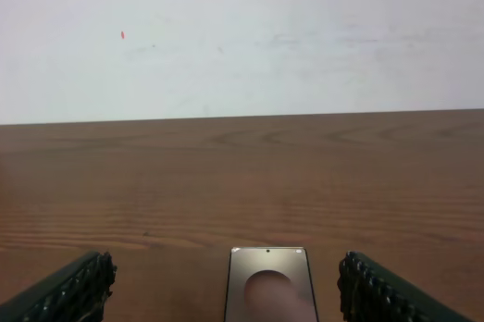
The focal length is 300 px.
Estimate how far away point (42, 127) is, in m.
0.614
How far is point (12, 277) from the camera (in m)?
0.296
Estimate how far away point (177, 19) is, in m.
0.524
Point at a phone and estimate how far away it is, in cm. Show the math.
Pixel: (270, 294)
Edge pixels: (227, 287), (312, 287)
Span in pixels = 312 - 227 = 85 px
Real span ~ 7.5 cm
Distance from the camera = focal length * real span / span in pixels = 300 * 7.5 / 85 = 26.5 cm
